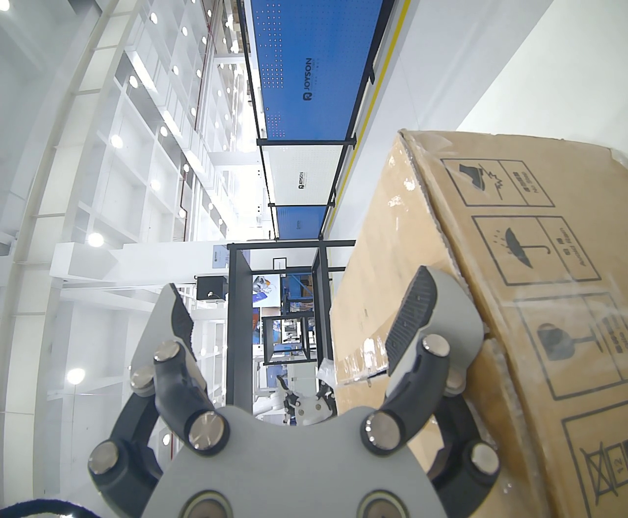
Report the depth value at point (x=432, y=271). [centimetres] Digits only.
8.8
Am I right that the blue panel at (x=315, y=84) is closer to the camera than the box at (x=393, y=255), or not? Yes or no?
No.
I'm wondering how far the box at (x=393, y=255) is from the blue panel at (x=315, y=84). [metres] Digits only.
2.291
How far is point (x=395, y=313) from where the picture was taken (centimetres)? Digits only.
13.4
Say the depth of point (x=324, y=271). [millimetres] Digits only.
838
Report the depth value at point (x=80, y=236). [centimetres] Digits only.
298.8
